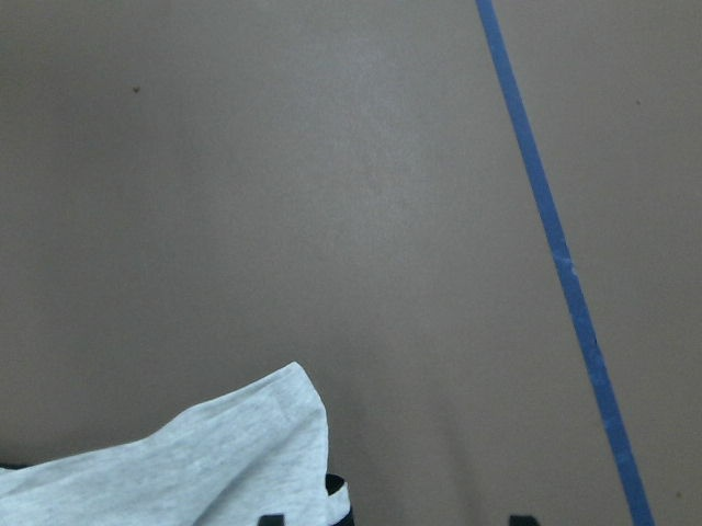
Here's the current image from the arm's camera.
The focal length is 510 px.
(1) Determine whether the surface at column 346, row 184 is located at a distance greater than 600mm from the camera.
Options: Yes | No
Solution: No
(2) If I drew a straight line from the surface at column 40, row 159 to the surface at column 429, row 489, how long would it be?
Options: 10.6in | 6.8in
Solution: 10.6in
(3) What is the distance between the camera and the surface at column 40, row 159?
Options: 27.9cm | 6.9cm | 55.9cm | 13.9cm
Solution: 27.9cm
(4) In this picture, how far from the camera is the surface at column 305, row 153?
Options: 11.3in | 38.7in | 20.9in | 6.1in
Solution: 11.3in
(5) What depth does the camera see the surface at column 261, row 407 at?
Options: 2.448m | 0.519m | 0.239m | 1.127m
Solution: 0.239m
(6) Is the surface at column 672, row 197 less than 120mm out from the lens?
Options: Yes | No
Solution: No
